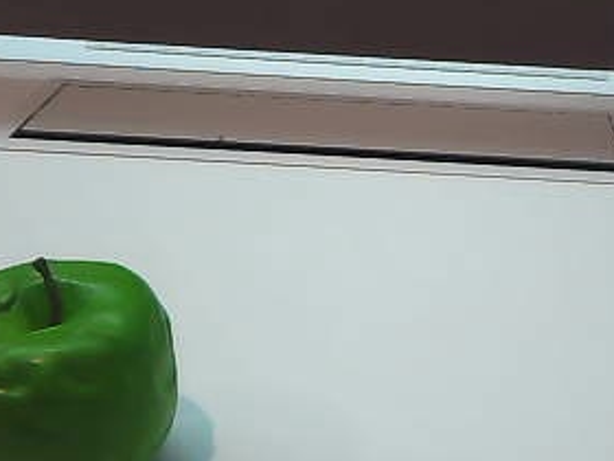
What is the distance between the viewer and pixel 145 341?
0.328 metres

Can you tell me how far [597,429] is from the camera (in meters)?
0.376

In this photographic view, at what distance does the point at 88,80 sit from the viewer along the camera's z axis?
705 millimetres

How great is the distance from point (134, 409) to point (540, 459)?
14.5 cm

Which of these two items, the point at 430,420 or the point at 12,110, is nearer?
the point at 430,420

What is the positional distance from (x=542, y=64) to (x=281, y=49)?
0.602ft

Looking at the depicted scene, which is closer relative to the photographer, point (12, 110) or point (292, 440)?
point (292, 440)

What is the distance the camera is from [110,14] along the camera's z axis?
70.1cm

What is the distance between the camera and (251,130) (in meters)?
0.631

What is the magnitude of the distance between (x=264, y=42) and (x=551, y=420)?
395 mm

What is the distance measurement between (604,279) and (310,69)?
1.019 feet

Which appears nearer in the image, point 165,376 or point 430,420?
point 165,376

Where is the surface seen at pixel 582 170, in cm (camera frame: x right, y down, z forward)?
(16.4, -3.5, 58.1)

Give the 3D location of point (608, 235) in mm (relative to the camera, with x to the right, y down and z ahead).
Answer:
(157, 4, 510)

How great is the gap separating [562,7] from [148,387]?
1.455 ft

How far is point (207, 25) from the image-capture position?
2.282 feet

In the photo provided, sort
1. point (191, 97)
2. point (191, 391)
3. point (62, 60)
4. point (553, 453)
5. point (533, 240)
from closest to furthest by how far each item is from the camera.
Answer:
point (553, 453) → point (191, 391) → point (533, 240) → point (191, 97) → point (62, 60)

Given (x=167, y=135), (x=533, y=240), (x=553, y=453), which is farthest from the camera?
(x=167, y=135)

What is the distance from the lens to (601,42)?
0.664 m

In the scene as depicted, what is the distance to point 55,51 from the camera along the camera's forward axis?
0.739 m

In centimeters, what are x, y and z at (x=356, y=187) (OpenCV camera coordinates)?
(2.7, -2.4, 56.0)

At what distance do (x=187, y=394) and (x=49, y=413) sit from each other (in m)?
0.097

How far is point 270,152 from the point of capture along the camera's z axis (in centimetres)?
60.2
